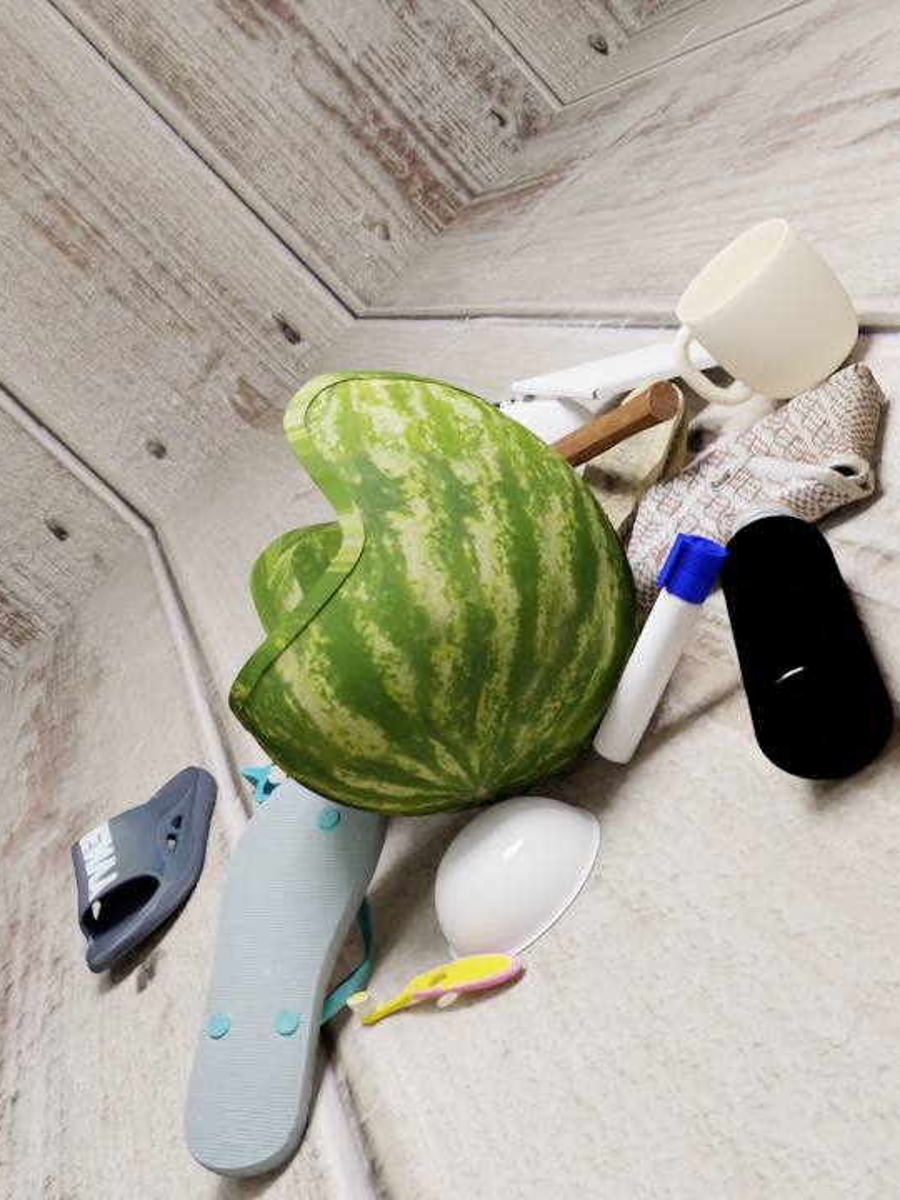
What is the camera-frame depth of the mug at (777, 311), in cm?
104.8
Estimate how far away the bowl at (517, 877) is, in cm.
84.0
